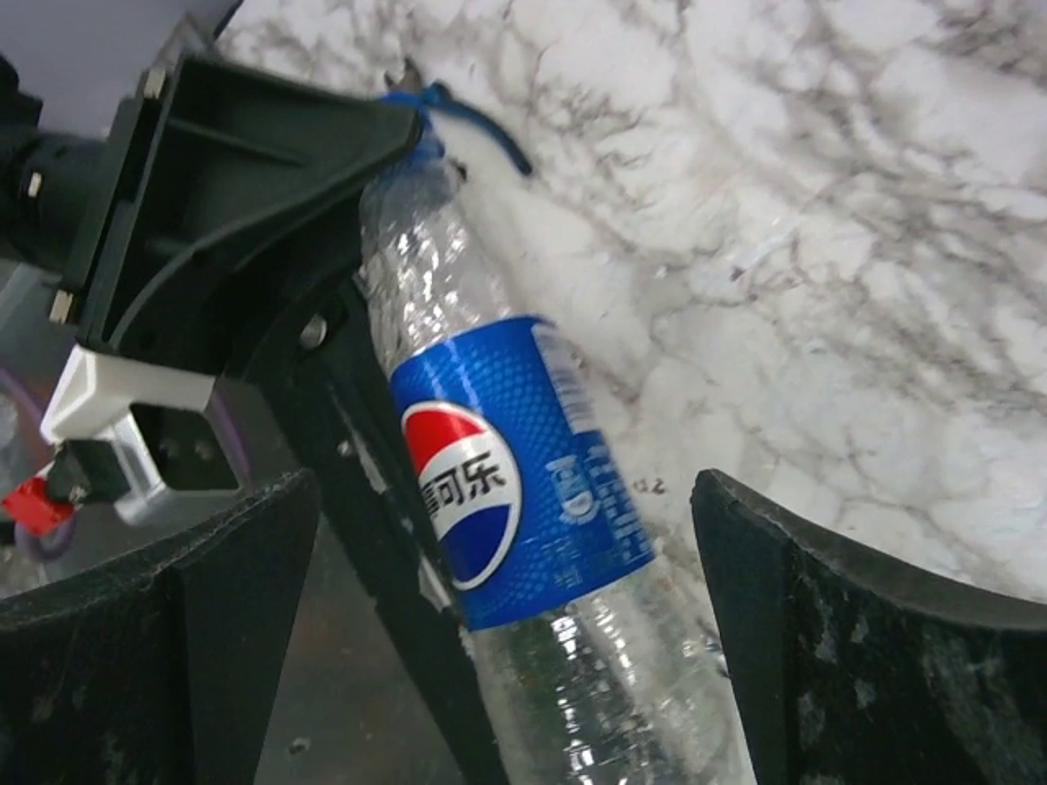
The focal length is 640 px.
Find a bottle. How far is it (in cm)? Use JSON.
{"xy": [601, 687], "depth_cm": 16.4}
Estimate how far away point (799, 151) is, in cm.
36.7
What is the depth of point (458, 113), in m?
0.459
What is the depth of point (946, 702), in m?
0.058
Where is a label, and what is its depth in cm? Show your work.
Position in the image: (529, 506)
Opposite edges: (459, 335), (565, 601)
Span in pixels = √((565 − 459)² + (601 − 335)²) = 286 px
Actual span ≈ 7.7 cm
Depth = focal length × actual span ÷ span in pixels = 640 × 7.7 ÷ 286 = 17.2 cm
